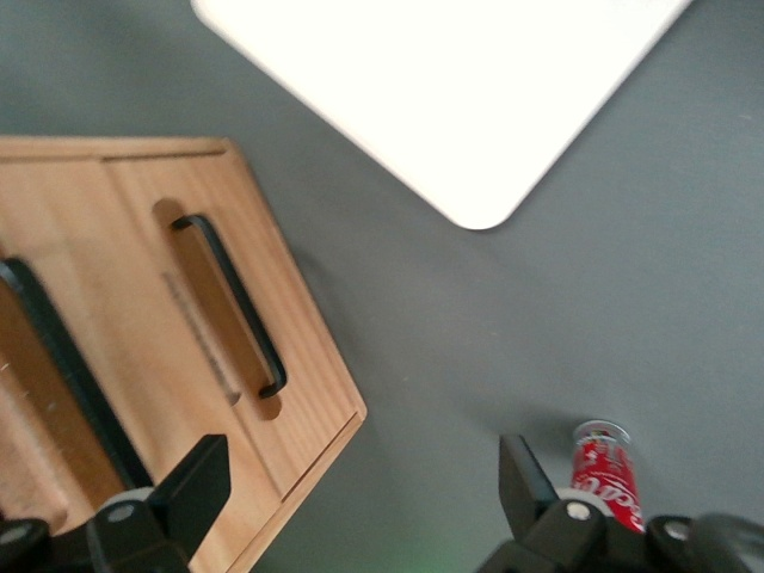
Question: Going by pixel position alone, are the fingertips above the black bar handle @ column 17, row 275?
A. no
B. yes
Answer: A. no

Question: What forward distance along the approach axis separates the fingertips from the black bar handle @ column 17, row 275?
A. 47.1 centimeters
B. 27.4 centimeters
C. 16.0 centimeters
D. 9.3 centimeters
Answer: D. 9.3 centimeters

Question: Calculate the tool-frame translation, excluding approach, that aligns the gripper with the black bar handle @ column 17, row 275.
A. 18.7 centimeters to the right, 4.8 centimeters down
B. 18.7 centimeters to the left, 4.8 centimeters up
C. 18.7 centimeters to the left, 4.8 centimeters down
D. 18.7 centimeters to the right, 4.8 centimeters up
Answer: B. 18.7 centimeters to the left, 4.8 centimeters up

